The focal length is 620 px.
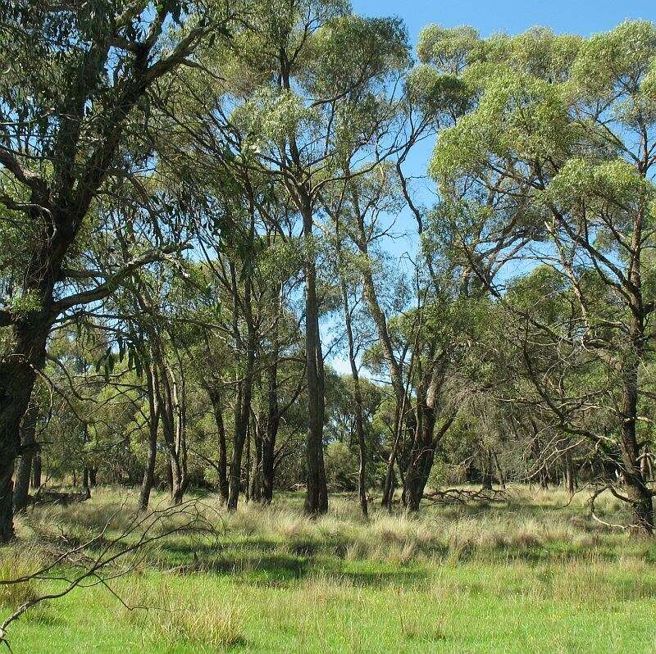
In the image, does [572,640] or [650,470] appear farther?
[650,470]

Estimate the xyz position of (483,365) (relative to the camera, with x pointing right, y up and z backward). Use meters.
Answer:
(3.60, -0.90, -14.38)

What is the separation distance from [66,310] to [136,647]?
13.7 feet

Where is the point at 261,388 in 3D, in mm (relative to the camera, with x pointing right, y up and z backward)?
(-2004, -1855, -18844)

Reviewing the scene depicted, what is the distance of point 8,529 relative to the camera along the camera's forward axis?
8.53 meters

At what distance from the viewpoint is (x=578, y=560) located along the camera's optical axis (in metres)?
9.16

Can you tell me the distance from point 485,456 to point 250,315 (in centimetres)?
1977

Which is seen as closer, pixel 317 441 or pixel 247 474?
pixel 317 441

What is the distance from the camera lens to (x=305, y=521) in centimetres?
1355

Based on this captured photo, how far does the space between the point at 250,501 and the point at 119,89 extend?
51.9ft

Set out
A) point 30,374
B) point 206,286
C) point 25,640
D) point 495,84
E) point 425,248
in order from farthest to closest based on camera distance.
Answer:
point 425,248 → point 495,84 → point 206,286 → point 30,374 → point 25,640

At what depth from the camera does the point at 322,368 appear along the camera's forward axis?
691 inches

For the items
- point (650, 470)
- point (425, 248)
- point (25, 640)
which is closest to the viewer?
point (25, 640)

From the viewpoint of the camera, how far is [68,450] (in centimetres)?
1045

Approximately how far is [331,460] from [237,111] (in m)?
24.5

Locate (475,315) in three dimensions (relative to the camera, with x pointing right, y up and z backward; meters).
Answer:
(3.10, 0.23, -13.07)

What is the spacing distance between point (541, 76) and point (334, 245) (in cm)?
735

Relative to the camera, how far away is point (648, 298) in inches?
520

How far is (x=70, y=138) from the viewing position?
5.41m

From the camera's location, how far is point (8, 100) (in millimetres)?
5699

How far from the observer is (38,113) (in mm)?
5316

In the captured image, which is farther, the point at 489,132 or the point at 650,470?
the point at 650,470

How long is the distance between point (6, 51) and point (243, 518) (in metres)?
10.9
